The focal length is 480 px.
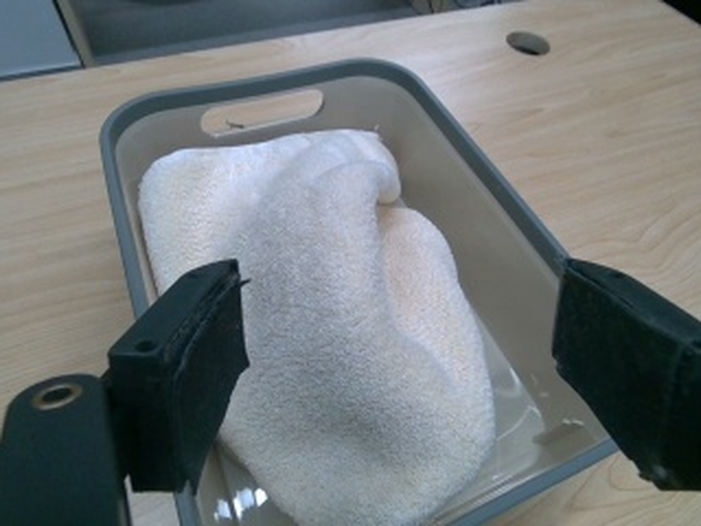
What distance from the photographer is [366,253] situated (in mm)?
182

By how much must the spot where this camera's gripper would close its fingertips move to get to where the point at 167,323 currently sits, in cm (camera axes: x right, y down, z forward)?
(-3.8, 0.2, -4.0)

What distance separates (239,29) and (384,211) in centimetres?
147.2

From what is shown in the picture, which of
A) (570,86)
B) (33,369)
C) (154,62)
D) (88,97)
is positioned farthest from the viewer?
(570,86)

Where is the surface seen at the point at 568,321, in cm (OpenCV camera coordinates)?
(4.4, 1.2, 9.5)

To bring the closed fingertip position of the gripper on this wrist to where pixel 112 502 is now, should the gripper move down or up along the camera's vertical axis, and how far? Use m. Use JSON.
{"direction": "down", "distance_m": 0.016}

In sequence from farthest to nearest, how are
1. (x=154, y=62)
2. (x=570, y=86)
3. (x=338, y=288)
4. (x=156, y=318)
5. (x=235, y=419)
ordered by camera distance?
1. (x=570, y=86)
2. (x=154, y=62)
3. (x=235, y=419)
4. (x=338, y=288)
5. (x=156, y=318)

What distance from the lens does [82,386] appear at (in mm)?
64

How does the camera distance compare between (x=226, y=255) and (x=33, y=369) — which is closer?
(x=226, y=255)

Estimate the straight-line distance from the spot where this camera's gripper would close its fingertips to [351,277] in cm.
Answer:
6.2

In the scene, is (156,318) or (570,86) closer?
(156,318)

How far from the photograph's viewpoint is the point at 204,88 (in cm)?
28.6

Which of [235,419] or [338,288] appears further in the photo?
[235,419]

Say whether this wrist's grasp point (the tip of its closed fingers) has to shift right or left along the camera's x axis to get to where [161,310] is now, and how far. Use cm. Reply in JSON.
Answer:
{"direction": "left", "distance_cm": 4.0}

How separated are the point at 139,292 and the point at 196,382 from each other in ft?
0.461

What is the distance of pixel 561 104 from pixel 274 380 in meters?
0.415

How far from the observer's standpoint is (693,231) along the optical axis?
37.4 cm

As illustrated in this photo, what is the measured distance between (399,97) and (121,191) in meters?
0.186

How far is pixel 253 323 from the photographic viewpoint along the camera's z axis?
0.194 metres

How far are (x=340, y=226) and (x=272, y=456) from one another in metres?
0.096

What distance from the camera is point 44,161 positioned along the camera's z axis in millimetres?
360

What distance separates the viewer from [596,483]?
256 mm

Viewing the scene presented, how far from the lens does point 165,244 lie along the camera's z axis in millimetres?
228

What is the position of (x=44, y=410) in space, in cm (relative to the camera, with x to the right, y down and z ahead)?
(-3.9, 1.9, 6.0)

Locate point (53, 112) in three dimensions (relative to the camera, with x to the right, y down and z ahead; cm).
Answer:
(-24.7, -12.5, 39.3)

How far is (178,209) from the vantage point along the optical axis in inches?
9.41

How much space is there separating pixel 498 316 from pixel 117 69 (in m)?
0.397
